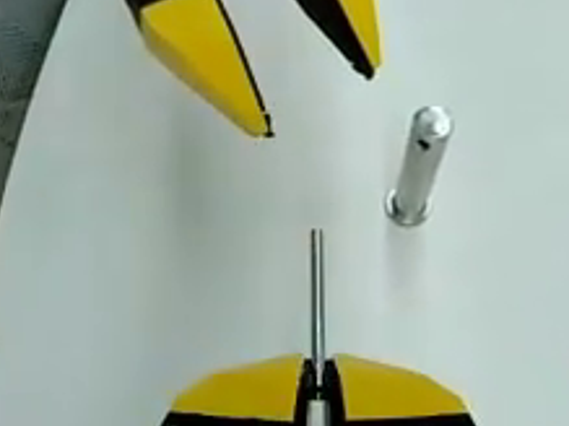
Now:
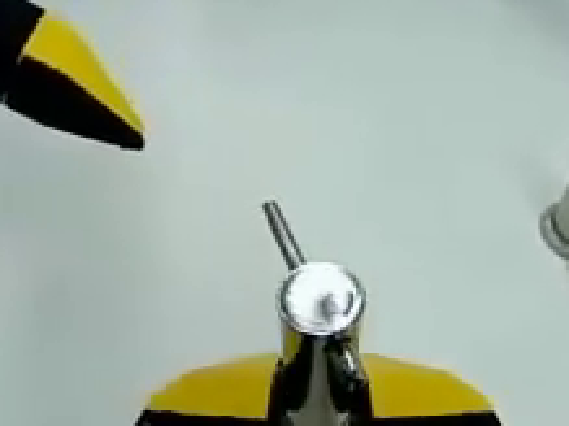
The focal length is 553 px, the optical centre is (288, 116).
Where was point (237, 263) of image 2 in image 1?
[418, 83]
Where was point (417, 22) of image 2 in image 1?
out of view
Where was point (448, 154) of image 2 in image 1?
[566, 35]
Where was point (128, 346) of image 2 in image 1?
[343, 129]
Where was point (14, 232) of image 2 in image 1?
[254, 46]
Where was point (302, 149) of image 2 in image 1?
[465, 12]
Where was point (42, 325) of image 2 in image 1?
[281, 111]
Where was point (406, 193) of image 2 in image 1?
[534, 56]
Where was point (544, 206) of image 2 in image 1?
out of view
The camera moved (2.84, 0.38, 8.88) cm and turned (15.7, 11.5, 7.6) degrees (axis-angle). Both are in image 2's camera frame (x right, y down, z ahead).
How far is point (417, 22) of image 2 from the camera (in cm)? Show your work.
Match in image 1: out of view, so can't triangulate
Estimated depth ≈ 31.0 cm
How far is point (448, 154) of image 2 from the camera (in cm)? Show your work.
Match in image 1: (566, 35)
Lens distortion: too large to triangulate
Estimated depth ≈ 22.2 cm
